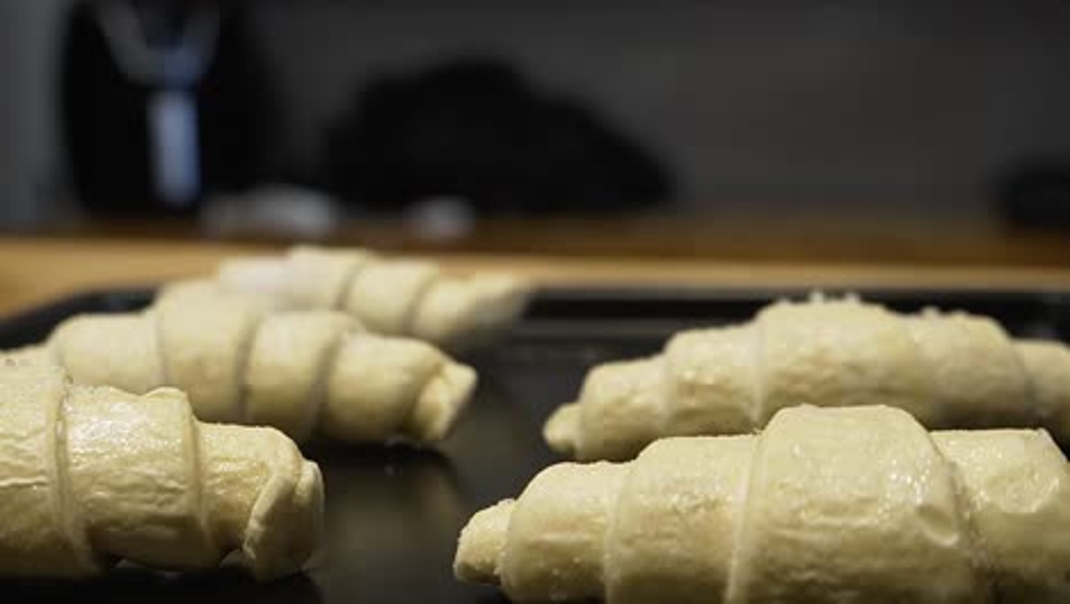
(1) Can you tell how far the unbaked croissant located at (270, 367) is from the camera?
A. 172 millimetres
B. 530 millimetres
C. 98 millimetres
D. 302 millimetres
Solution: B. 530 millimetres
